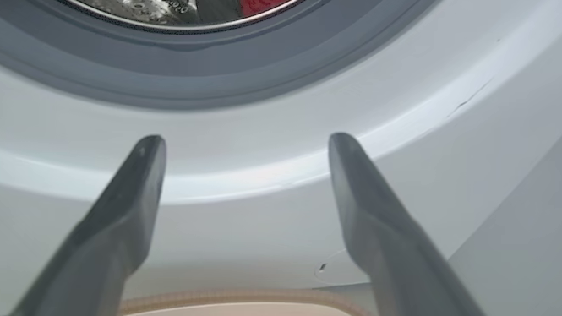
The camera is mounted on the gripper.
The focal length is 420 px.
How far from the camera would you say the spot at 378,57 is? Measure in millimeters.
280 mm
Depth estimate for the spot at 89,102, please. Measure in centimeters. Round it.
26 cm
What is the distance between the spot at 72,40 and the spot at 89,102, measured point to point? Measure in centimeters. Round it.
4 cm
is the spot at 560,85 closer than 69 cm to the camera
yep
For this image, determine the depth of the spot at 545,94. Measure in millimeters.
307 mm
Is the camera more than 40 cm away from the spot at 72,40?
nope
